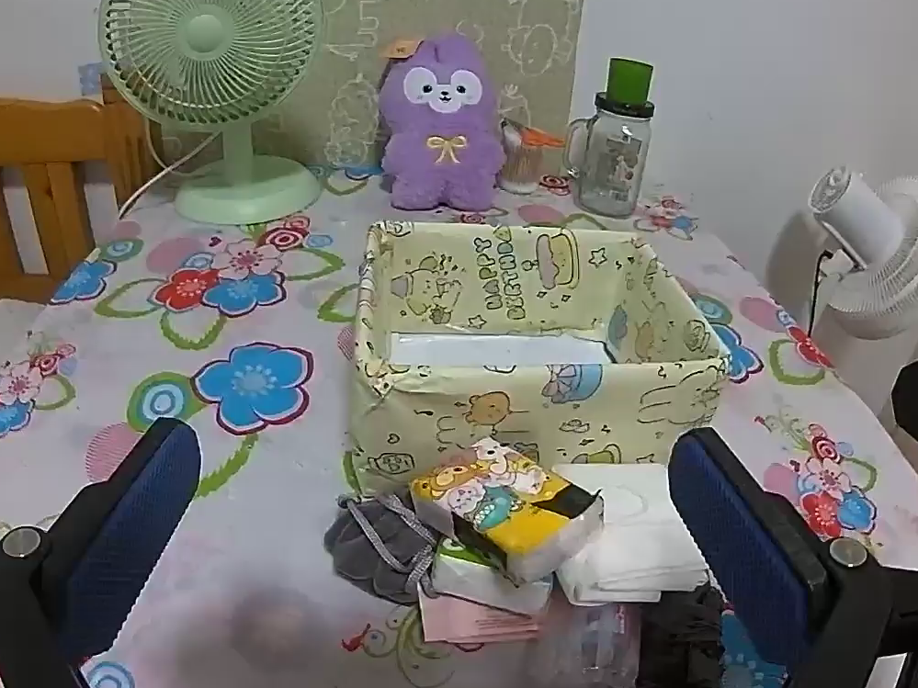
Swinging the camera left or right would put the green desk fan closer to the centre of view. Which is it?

left

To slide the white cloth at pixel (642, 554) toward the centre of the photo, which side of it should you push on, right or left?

right

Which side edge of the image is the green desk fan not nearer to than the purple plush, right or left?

right

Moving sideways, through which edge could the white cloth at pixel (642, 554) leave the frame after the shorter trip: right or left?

right

